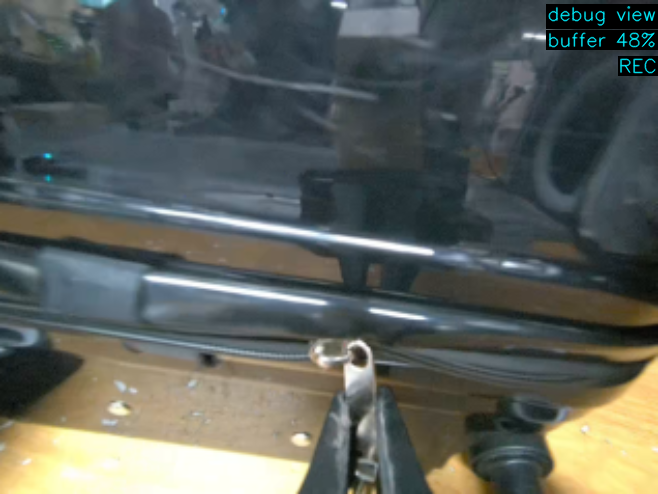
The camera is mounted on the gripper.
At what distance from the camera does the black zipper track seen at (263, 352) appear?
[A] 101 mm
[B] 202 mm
[A] 101 mm

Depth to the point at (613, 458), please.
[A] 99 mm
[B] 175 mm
[B] 175 mm

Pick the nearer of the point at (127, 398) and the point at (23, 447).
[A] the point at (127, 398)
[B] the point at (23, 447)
[A] the point at (127, 398)

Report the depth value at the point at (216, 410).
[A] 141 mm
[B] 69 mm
[A] 141 mm

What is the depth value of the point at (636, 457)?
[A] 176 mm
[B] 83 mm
[A] 176 mm

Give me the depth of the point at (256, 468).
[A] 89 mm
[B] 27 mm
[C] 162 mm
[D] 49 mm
[C] 162 mm

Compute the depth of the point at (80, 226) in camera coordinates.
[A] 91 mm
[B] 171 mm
[A] 91 mm

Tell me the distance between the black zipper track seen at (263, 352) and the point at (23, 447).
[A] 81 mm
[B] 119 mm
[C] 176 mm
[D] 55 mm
[C] 176 mm

